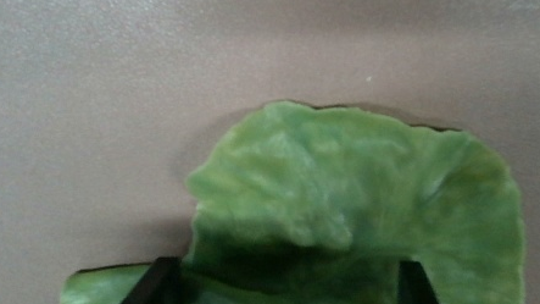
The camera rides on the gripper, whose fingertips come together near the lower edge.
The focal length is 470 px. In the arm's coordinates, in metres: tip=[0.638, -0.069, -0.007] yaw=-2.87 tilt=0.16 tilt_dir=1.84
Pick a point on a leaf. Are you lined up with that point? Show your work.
Leaf: pixel (352, 243)
Where the gripper would land: (288, 291)
Gap right in the picture ≈ 0.021 m
Gap up in the picture ≈ 0.024 m
Picture right, in the arm's axes = (cos(yaw), sin(yaw)) = (cos(-2.87), sin(-2.87)) = (-0.963, -0.268)
Picture up, in the arm's axes = (-sin(yaw), cos(yaw)) = (0.268, -0.963)
Move = gap right × picture right + gap up × picture up = 0.021 × (-0.963, -0.268) + 0.024 × (0.268, -0.963) = (-0.014, -0.029) m
Goal = tip + move = (0.638, -0.069) + (-0.014, -0.029) = (0.624, -0.098) m
Distance to move = √((-0.014)² + (-0.029)²) = 0.032 m
Lined up (within 0.02 m)? 0.032 ≥ 0.02, so no
